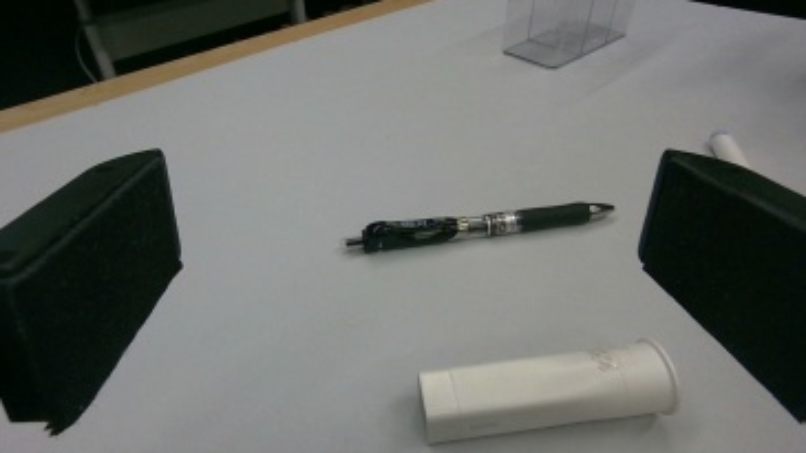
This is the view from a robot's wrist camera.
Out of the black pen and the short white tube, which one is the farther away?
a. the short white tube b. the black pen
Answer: b
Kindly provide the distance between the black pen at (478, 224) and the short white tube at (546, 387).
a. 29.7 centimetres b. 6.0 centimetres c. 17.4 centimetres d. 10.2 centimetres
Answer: d
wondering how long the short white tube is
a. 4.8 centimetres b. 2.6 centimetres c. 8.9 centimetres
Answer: c
